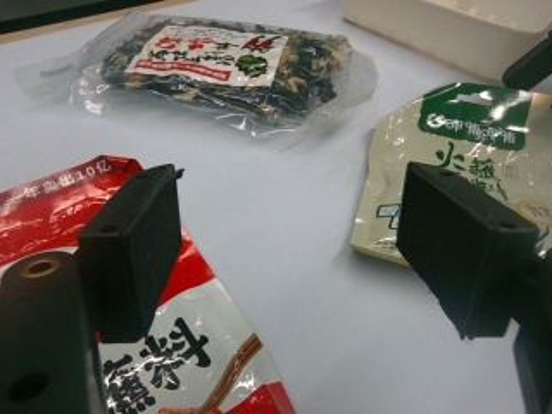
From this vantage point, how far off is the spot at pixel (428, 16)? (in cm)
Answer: 36.8 cm
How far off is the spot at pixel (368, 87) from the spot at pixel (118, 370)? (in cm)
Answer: 26.3 cm
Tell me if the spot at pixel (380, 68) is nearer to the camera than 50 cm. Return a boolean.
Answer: true
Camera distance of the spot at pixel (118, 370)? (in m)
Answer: 0.150 m
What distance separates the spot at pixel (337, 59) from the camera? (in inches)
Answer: 13.1 in
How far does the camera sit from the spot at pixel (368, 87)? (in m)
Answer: 0.303 m
